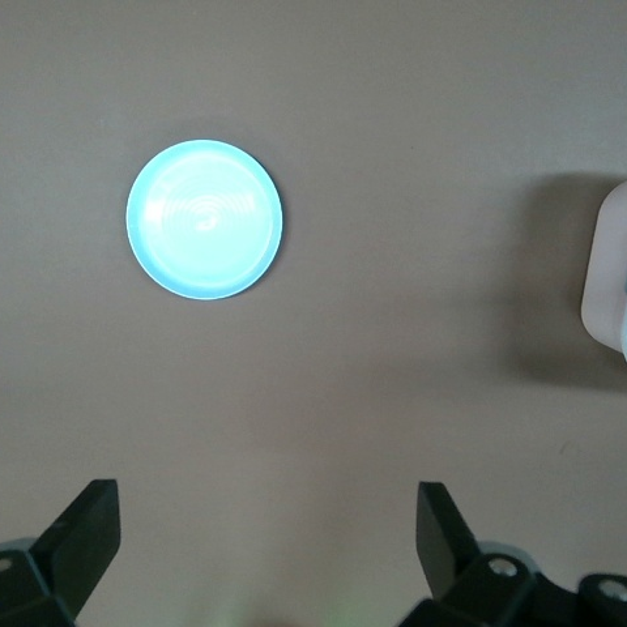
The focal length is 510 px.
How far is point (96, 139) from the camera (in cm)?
60.2
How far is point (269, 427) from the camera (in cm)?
65.2
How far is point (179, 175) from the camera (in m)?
0.600
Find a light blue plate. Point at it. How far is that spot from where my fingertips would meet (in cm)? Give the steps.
Where the fingertips would meet: pixel (267, 510), depth: about 16.4 cm
Light blue plate: pixel (204, 205), depth: about 60.5 cm
Forward = object depth - fingertip depth = 60.5 - 16.4 = 44.1 cm
Right of the fingertips: about -10.3 cm
Down from the fingertips: about -19.8 cm
Total distance = sqrt(forward^2 + right^2 + down^2) = sqrt(44.1^2 + (-10.3)^2 + (-19.8)^2) = 49.4 cm
